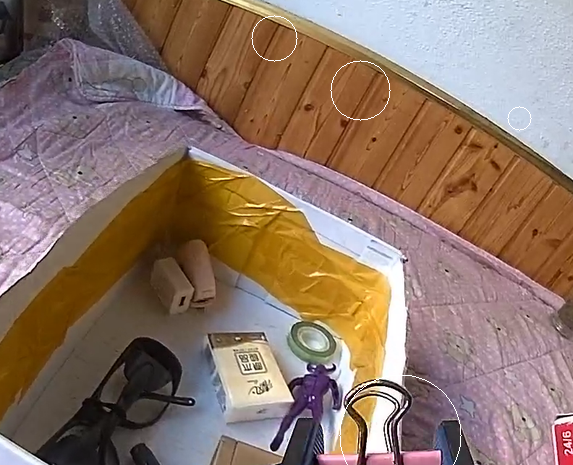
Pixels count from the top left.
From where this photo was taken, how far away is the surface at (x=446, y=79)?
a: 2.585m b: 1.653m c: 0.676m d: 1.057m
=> c
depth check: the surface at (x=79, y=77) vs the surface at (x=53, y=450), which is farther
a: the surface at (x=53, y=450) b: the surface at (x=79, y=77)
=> b
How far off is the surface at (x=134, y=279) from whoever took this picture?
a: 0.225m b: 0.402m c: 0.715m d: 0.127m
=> b
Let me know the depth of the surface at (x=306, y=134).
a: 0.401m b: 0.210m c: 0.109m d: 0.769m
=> d
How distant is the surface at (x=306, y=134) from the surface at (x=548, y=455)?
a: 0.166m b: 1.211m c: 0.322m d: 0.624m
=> d
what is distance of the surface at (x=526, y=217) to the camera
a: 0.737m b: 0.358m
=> a
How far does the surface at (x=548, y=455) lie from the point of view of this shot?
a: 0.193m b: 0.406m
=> b
